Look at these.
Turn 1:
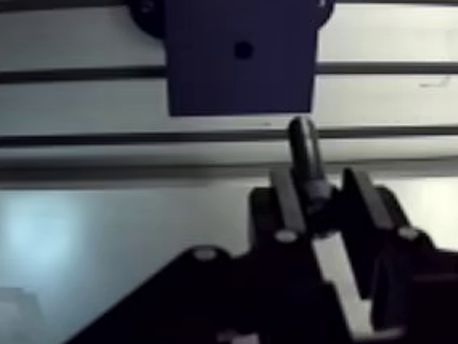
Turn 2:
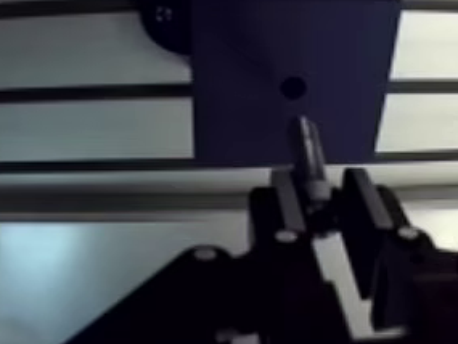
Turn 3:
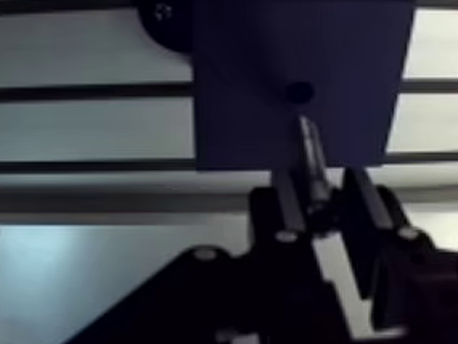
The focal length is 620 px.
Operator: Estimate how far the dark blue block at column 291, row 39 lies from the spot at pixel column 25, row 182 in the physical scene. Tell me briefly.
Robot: Roughly 200 millimetres.
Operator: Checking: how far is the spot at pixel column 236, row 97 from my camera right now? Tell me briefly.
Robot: Roughly 213 millimetres.
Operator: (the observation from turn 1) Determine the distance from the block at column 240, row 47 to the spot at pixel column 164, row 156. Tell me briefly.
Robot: Just about 143 millimetres.
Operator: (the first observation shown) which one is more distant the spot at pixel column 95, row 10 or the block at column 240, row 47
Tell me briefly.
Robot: The spot at pixel column 95, row 10 is deeper.
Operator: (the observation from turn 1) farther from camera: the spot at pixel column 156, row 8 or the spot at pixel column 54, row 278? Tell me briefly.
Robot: That would be the spot at pixel column 54, row 278.
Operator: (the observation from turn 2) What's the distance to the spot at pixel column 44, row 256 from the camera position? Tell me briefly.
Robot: 374 millimetres.
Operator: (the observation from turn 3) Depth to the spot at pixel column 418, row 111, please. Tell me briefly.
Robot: About 313 millimetres from the camera.
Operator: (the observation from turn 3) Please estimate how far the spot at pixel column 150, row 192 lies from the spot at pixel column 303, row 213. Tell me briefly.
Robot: 203 millimetres or so.
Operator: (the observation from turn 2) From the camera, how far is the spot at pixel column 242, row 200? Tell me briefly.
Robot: Depth: 360 millimetres.
